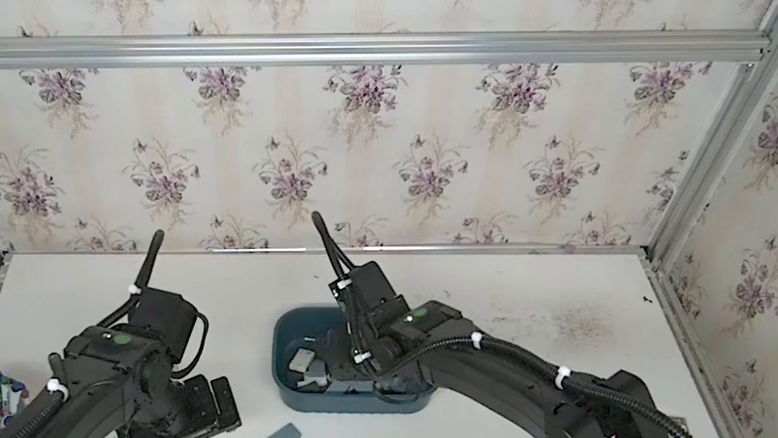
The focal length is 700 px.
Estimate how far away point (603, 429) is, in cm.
54.5
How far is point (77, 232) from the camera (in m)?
1.219
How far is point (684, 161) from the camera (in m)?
1.127
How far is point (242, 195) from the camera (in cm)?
117.2
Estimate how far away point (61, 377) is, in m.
0.579
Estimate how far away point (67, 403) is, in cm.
55.2
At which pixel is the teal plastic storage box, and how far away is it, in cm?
(301, 384), 102.8 cm
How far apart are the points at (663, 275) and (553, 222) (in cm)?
22.6
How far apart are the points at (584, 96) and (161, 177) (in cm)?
66.8
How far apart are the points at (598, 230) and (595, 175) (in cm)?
12.4
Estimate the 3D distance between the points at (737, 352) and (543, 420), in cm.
68.4
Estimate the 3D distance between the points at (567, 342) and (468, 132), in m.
0.363
